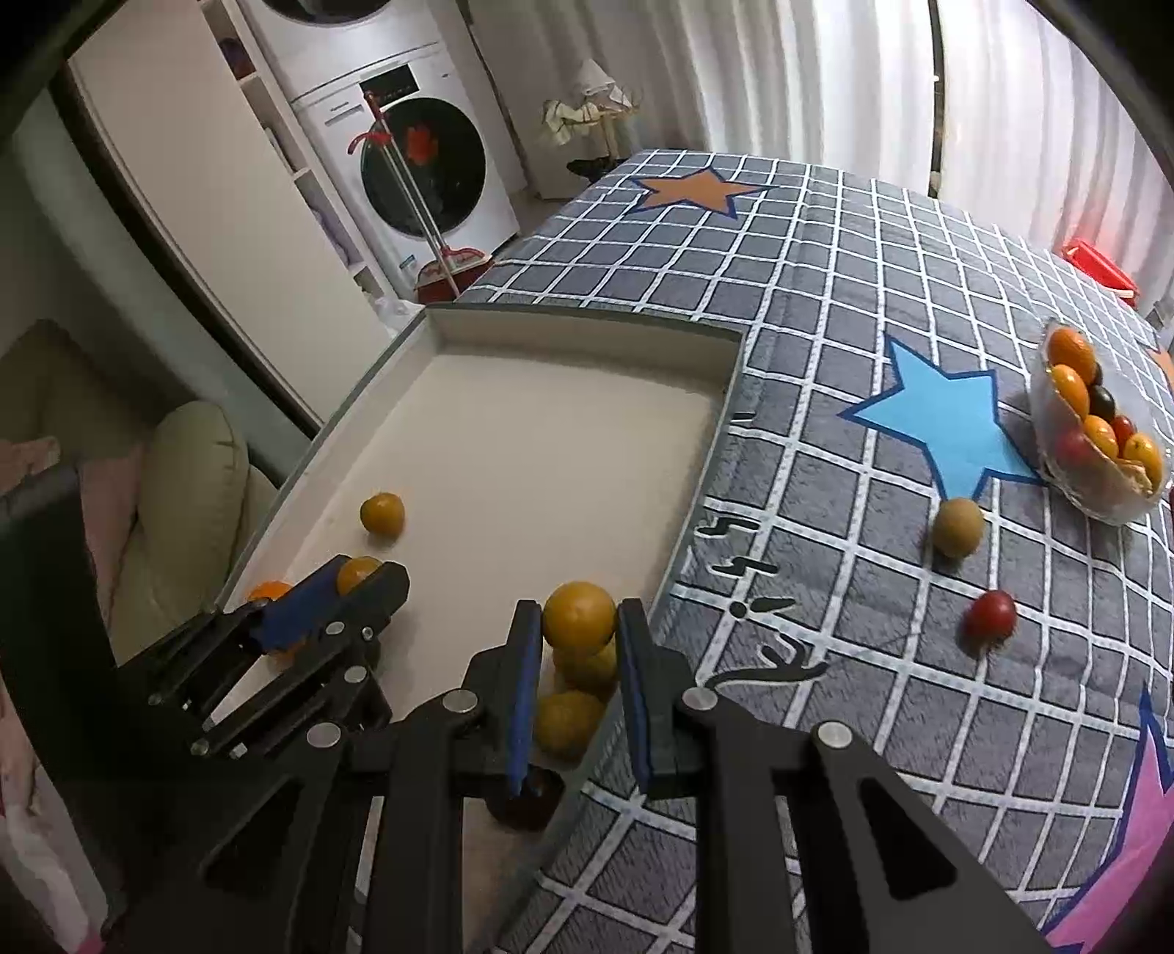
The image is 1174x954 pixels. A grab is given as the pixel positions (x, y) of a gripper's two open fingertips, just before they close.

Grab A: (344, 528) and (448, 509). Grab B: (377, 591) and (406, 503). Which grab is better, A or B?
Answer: A

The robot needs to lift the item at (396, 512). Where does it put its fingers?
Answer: [[349, 560], [440, 486]]

